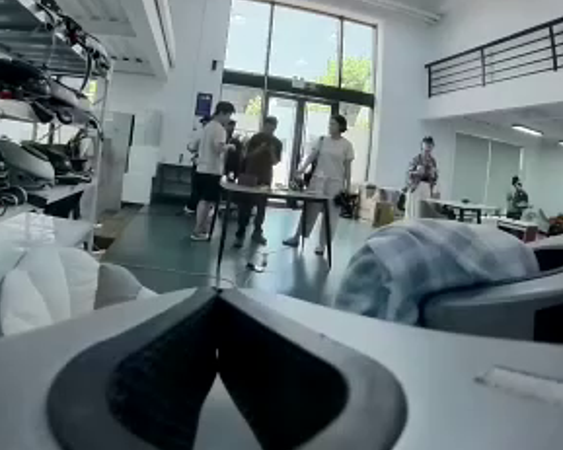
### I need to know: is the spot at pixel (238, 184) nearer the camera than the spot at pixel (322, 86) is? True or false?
true

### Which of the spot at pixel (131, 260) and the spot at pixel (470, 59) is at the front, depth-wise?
the spot at pixel (131, 260)

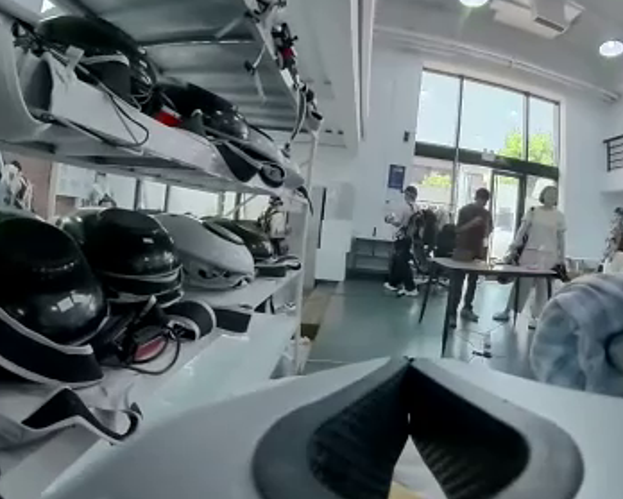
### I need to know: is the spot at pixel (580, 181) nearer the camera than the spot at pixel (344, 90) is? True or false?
false

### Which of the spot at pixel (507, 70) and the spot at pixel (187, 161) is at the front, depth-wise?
the spot at pixel (187, 161)

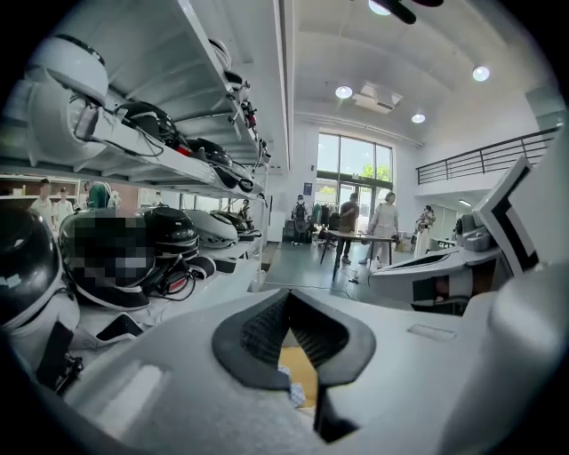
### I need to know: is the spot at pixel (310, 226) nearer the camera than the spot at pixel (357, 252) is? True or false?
false

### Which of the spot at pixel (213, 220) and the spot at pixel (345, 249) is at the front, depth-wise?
the spot at pixel (213, 220)

